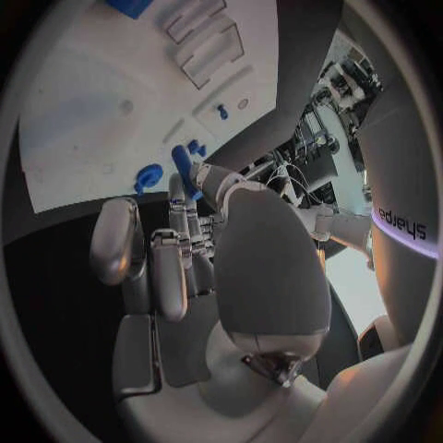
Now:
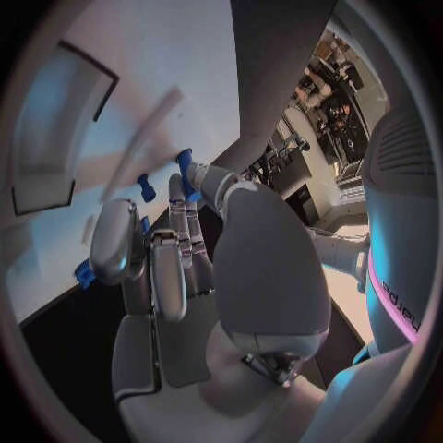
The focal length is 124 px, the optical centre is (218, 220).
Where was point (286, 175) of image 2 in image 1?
[313, 168]
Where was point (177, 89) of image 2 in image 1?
[251, 67]
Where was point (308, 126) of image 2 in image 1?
[340, 127]
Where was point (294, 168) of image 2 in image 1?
[322, 163]
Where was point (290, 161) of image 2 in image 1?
[318, 155]
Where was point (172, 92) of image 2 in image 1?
[248, 68]
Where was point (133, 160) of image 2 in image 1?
[222, 93]
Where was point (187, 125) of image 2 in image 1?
[250, 87]
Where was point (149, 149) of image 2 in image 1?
[231, 91]
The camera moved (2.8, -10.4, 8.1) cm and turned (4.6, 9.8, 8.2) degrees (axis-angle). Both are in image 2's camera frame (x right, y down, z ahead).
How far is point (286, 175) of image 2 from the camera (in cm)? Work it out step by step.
In image 1: (313, 168)
Lens distortion: too large to triangulate
Estimated depth ≈ 132.2 cm
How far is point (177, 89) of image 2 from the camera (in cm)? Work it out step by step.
In image 1: (251, 67)
Lens distortion: too large to triangulate
Estimated depth ≈ 6.5 cm
